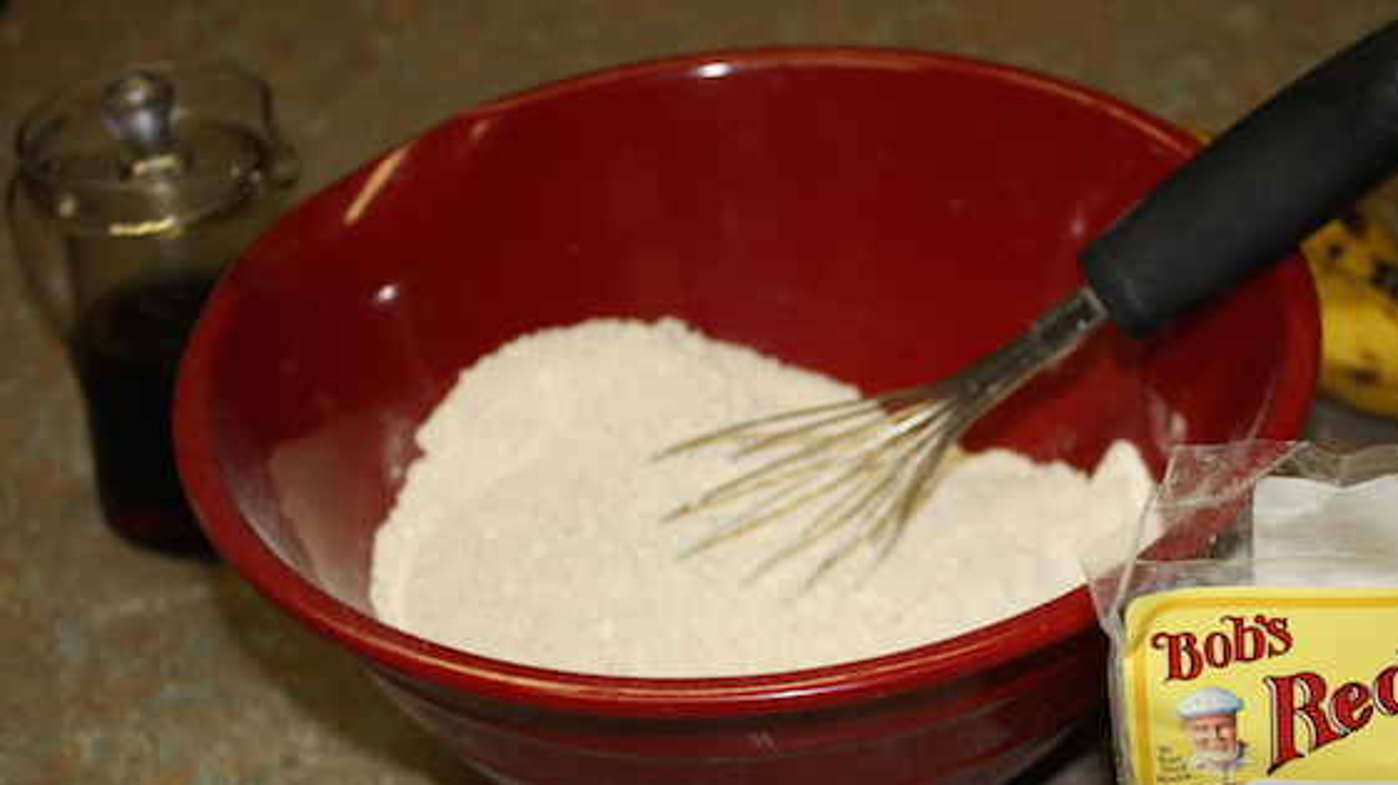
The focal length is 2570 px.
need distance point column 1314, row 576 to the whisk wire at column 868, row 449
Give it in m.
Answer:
They're about 0.178 metres apart.
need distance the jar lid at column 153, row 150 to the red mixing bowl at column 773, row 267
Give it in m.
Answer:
They're about 0.172 metres apart.
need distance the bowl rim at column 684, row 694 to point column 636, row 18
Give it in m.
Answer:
They're about 0.464 metres apart.
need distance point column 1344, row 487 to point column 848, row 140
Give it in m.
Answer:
They're about 0.210 metres apart.
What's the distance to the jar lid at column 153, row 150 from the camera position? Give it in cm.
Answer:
69.9 centimetres.
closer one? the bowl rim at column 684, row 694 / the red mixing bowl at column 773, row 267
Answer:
Looks like the bowl rim.
